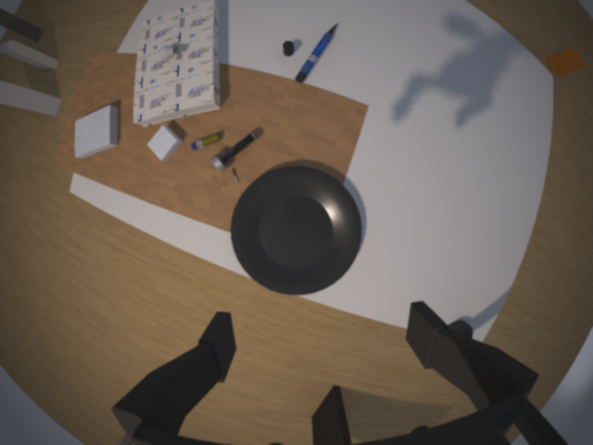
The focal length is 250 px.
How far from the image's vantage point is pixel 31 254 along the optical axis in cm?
131.7

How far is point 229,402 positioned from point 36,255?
2.01 metres

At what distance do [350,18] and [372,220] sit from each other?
0.39 metres

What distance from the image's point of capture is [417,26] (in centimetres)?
36.0

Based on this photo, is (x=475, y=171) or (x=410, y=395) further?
(x=410, y=395)

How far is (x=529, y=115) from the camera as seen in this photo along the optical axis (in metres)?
0.38

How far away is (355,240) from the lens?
39.9cm

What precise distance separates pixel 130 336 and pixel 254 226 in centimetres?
167.9

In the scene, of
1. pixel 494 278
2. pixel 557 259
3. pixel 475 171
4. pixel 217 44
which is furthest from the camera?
pixel 557 259

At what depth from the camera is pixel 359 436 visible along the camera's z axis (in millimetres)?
1505

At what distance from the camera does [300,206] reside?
404mm

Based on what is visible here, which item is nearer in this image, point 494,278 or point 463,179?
point 463,179

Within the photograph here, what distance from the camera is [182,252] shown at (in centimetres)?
129.8

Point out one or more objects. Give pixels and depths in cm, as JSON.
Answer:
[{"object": "book", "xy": [181, 72], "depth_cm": 34.4}, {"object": "plate", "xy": [296, 230], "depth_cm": 40.9}, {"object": "bolt", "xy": [231, 153], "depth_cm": 37.6}, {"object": "marker", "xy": [314, 55], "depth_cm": 35.9}, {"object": "cap", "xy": [288, 48], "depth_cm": 34.9}, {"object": "battery", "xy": [205, 141], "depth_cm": 38.0}]

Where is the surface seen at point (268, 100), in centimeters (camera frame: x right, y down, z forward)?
(-4.7, -20.3, 38.5)

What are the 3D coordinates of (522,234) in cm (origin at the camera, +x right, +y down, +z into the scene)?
(51.7, 2.7, 41.5)

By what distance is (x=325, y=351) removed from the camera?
1377 mm

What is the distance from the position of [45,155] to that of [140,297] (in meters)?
1.38
